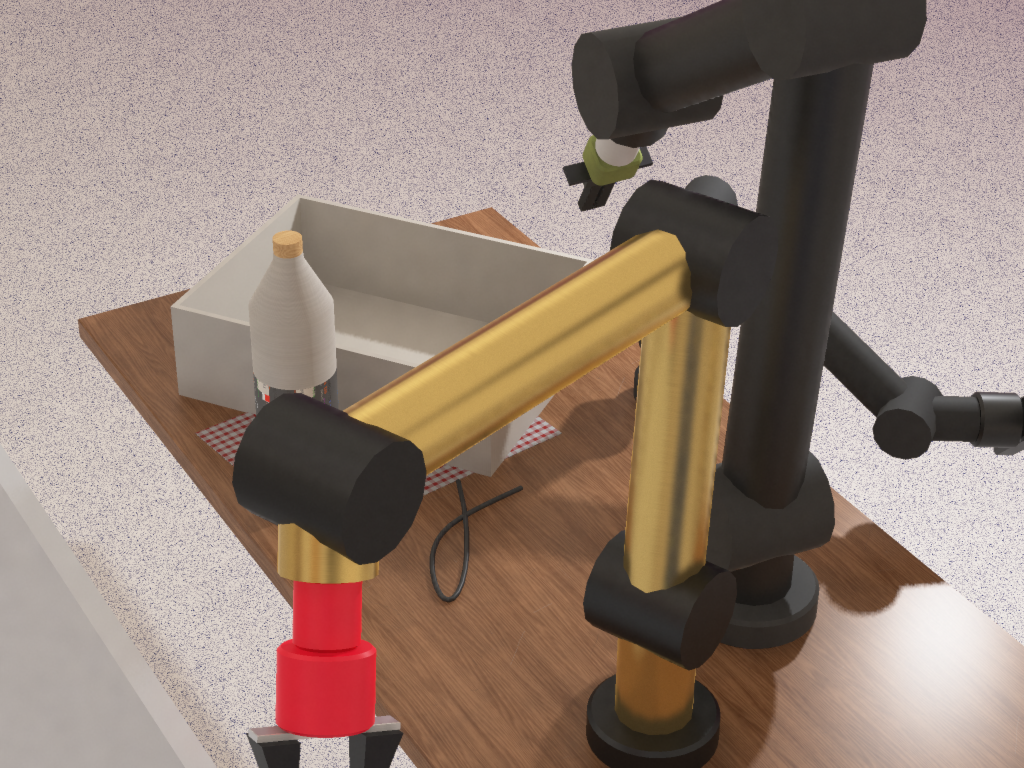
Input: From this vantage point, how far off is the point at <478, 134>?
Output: 4.52 m
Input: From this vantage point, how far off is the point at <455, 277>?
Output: 2.56 m
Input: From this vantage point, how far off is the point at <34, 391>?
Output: 3.65 m
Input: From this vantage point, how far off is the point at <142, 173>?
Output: 4.35 m
